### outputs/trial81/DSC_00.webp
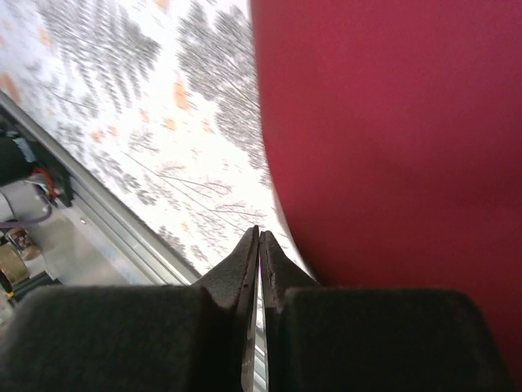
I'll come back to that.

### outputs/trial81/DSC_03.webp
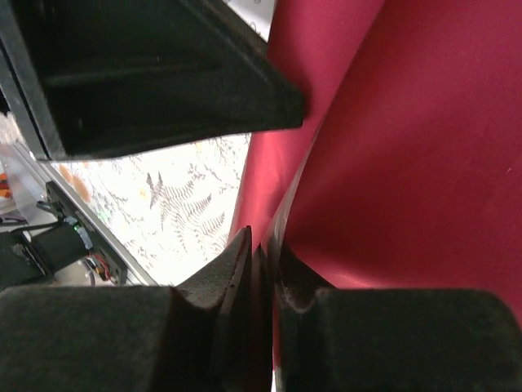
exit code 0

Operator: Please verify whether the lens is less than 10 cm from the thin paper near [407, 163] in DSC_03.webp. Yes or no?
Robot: No
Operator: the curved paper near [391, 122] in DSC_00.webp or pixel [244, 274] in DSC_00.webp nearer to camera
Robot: Pixel [244, 274] in DSC_00.webp
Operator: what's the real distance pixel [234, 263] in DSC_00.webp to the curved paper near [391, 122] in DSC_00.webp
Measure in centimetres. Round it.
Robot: About 9 cm
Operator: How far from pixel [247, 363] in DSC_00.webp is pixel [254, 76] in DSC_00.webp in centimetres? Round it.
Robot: About 14 cm
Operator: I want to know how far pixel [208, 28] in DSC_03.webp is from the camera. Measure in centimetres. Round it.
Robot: About 9 cm
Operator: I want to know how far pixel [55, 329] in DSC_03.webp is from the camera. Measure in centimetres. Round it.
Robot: About 3 cm
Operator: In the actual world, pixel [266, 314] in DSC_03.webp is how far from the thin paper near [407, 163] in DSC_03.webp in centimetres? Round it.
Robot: About 10 cm
